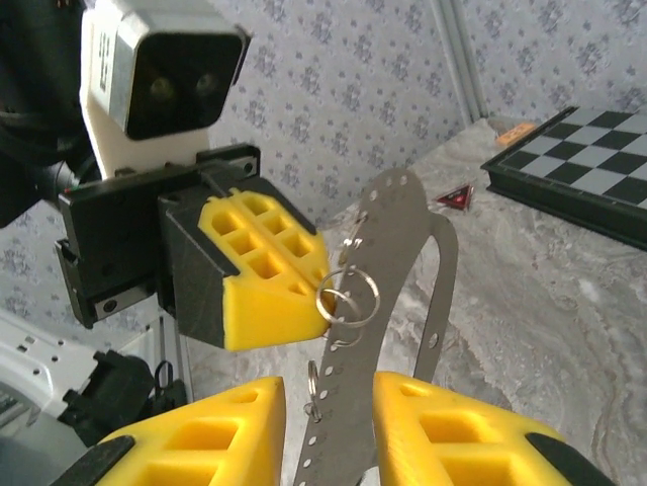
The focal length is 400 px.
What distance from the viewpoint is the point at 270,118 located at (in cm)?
70.4

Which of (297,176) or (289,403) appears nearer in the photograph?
(289,403)

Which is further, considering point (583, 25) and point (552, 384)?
point (583, 25)

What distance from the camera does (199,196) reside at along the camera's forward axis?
0.16 m

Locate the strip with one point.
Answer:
(389, 294)

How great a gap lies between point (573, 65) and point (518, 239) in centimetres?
31.9

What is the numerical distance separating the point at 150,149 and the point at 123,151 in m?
0.01

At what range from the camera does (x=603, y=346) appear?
1.160 feet

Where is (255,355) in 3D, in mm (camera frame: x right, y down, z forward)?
(-98, 158, 554)

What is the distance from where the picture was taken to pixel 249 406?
0.246ft

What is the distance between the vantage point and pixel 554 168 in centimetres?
51.2

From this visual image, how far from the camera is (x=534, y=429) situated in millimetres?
64

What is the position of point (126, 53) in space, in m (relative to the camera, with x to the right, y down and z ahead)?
(-0.060, -0.058, 0.119)

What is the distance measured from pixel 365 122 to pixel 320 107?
0.322ft

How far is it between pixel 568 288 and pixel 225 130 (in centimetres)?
56.2

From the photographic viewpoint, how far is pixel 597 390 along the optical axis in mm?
329

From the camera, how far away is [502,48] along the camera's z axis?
27.62 inches

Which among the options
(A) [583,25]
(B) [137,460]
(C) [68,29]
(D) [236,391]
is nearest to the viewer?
(B) [137,460]
